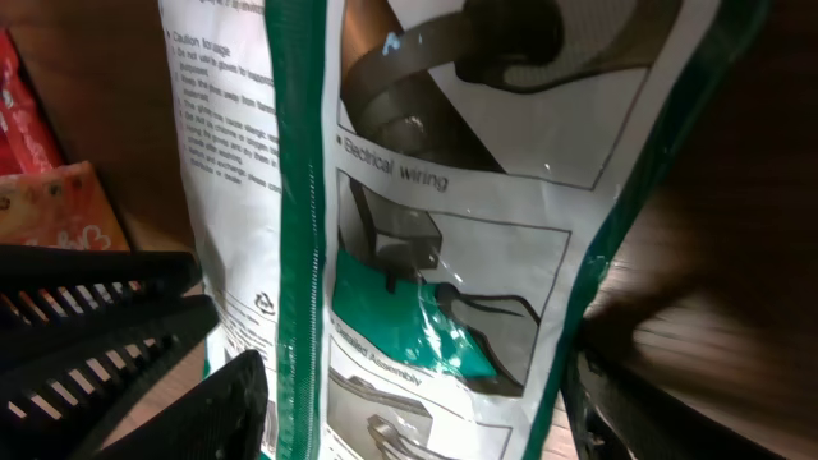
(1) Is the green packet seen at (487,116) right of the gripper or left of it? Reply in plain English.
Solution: For the green packet seen at (487,116), it's right.
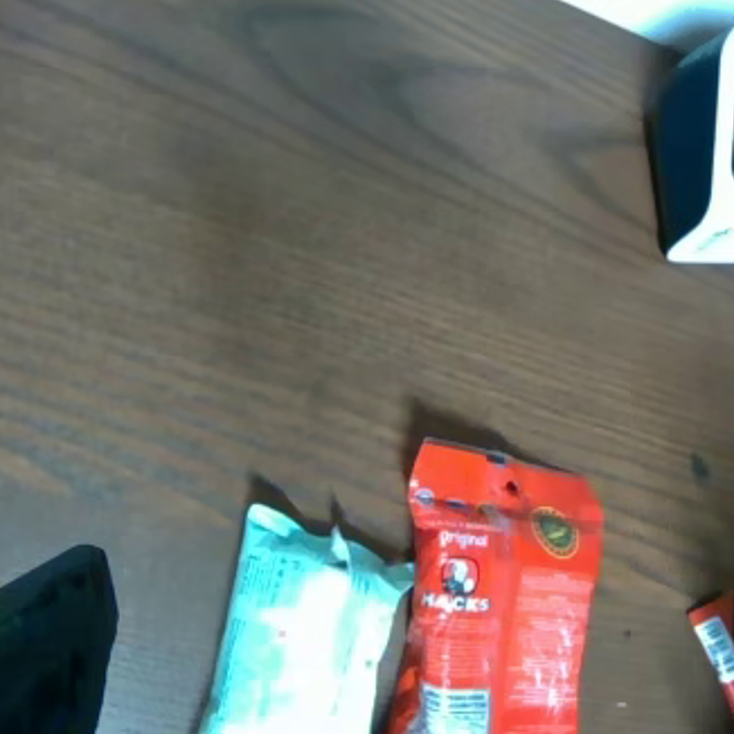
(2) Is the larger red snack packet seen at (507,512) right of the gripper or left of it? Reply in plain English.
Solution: For the larger red snack packet seen at (507,512), it's right.
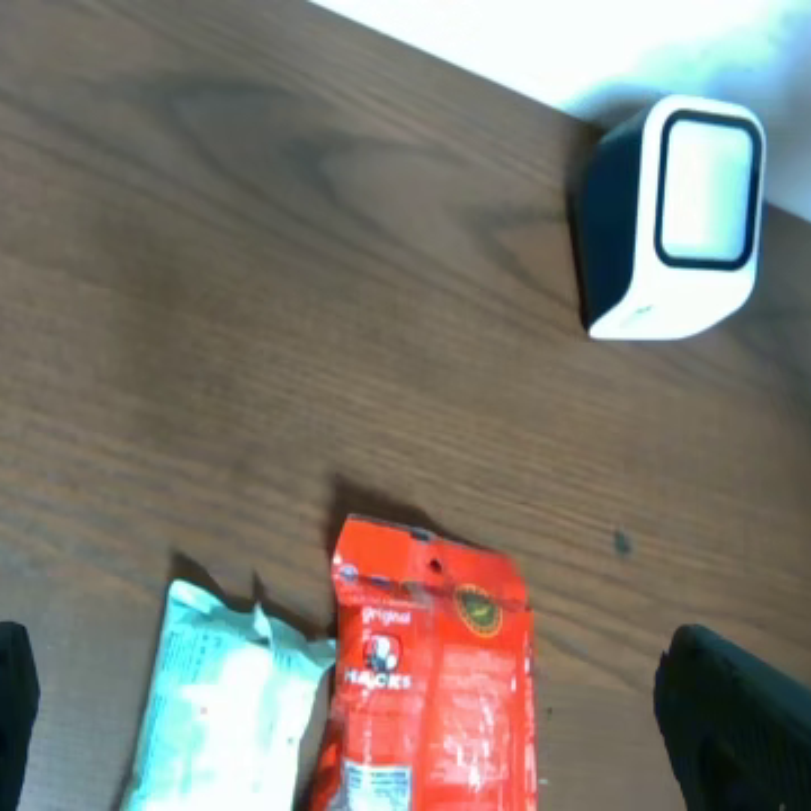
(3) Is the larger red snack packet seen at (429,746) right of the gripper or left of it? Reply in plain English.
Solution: For the larger red snack packet seen at (429,746), it's right.
